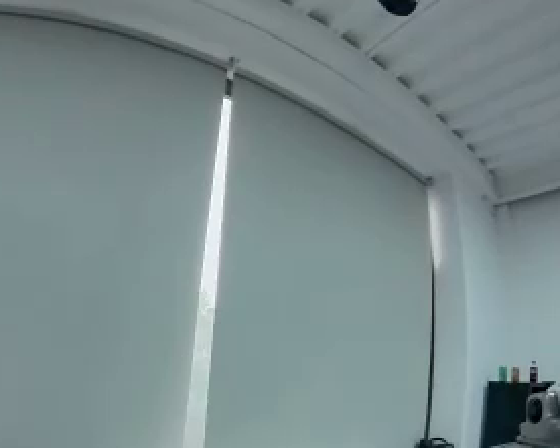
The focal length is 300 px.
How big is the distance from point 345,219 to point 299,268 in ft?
1.540

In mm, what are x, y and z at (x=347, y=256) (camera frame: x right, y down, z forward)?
(363, 163, 1670)

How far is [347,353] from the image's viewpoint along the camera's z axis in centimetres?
146.5

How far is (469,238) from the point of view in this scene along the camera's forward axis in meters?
2.252

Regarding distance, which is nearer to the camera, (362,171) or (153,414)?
(153,414)

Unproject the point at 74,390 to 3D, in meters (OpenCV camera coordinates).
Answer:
(-0.677, 0.515, 0.757)

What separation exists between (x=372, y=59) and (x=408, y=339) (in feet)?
5.718

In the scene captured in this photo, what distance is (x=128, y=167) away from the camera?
3.828 ft

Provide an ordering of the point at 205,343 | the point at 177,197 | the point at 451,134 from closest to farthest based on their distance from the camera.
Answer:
1. the point at 205,343
2. the point at 177,197
3. the point at 451,134

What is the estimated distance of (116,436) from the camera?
0.773 meters

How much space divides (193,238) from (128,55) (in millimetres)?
955

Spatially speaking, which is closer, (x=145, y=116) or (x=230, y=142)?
(x=145, y=116)

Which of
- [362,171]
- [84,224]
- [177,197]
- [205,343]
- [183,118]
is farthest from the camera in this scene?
[362,171]

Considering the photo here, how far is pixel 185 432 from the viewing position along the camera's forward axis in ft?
3.016

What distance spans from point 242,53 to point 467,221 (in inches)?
75.16

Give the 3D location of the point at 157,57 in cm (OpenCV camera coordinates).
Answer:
(-55.2, -84.9, 145.1)

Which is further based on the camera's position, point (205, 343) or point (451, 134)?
point (451, 134)

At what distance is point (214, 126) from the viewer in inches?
58.51

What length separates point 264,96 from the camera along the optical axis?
171.5 cm

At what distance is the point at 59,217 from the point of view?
3.092 feet

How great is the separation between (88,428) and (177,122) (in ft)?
4.308

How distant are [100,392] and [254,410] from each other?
2.023 feet

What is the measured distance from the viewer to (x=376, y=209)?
1.966m
